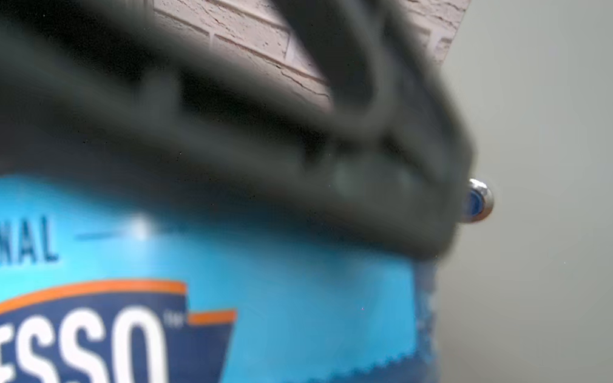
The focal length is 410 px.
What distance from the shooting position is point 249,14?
0.63m

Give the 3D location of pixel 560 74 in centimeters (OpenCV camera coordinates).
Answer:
(10.7, -4.6, 22.2)

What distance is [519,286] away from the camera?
0.27 m

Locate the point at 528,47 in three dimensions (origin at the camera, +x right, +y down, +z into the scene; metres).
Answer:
(0.094, -0.058, 0.223)

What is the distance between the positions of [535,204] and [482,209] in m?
0.02

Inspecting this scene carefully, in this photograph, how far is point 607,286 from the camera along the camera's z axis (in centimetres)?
25.0

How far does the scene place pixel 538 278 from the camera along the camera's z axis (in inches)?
10.43

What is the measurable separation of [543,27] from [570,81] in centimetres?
2.5

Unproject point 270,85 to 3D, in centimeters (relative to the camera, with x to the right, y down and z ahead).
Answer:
(-0.3, -0.7, 3.3)

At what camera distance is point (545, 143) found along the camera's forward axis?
236mm

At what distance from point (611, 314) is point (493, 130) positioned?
0.363 ft

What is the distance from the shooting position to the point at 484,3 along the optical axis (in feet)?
0.73

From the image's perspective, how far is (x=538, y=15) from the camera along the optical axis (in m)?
0.22

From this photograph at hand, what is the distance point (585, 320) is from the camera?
0.26 meters

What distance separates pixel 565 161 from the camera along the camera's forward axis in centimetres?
23.5
